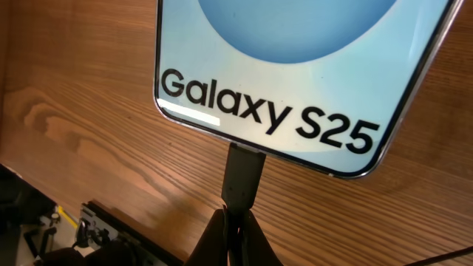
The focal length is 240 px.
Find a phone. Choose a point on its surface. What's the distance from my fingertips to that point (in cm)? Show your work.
Where the fingertips would meet: at (233, 220), depth ≈ 9.5 cm
Phone: at (290, 76), depth ≈ 5.8 cm
Ahead = object depth - fingertip depth = 5.8 - 9.5 = -3.7 cm
Right of the fingertips ≈ 1.4 cm
Down from the fingertips ≈ -4.8 cm
Total distance = √(ahead² + right² + down²) = √((-3.7)² + 1.4² + (-4.8)²) = 6.2 cm
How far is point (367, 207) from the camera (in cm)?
27.6
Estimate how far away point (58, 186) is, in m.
0.537
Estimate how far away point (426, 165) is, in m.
0.251
